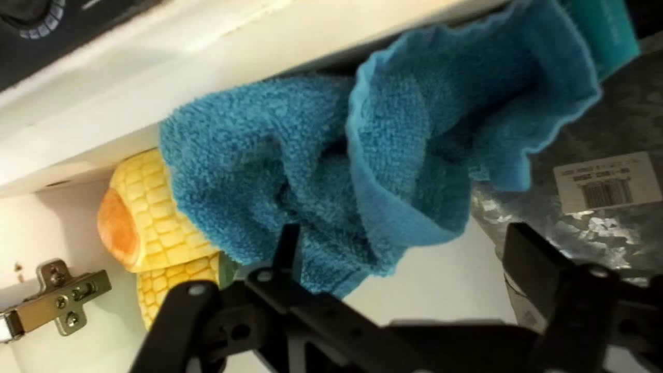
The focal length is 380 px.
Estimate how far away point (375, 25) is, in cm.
11.8
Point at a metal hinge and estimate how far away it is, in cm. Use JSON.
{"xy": [65, 303], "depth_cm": 24.2}
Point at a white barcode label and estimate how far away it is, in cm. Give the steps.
Location: (609, 181)
Opposite edges: (603, 158), (612, 207)
Size in the image = sqrt((612 - 603)^2 + (207 - 158)^2) = 50 px
Real size ≈ 3.1 cm
Distance = focal length * real size / size in the image = 380 * 3.1 / 50 = 23.6 cm
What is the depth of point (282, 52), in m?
0.129
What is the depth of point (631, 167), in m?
0.230
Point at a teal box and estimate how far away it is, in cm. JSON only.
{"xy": [603, 36], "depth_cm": 12.0}
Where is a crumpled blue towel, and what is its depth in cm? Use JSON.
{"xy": [311, 170], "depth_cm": 14.2}
